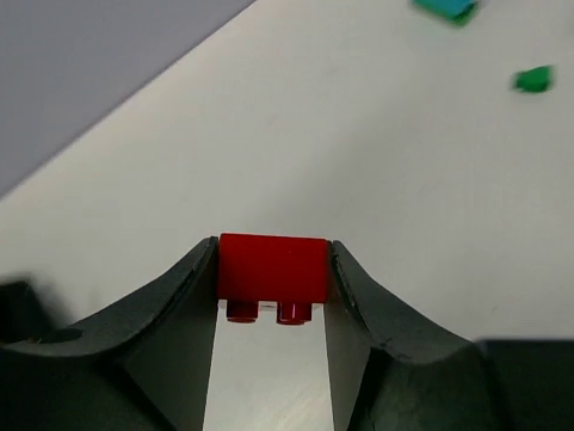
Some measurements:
Query: Given the surface at (469, 284) and the surface at (275, 265), return the one closer to the camera.
Result: the surface at (275, 265)
Query: i need the depth for the surface at (565, 188)
Give it in cm.
Result: 39.9 cm
Query: Tell me if the surface at (263, 305) is nearer to the camera than 20 cm.
Result: yes
Query: Which is more close to camera, the surface at (134, 422) or the surface at (125, 104)?
Result: the surface at (134, 422)
Query: What's the range from the camera to the surface at (0, 81)? Give it in cm.
Result: 41.0 cm
